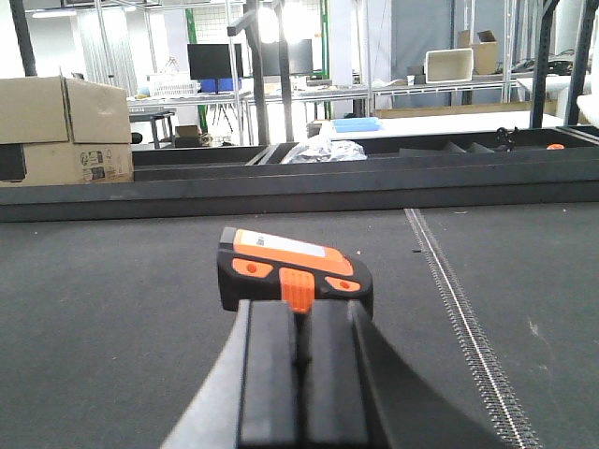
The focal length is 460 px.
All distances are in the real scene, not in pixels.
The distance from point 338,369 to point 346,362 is 0.3cm.
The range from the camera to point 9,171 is 96.7cm.
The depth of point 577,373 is 41.0cm.
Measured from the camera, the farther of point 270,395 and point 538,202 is point 538,202.
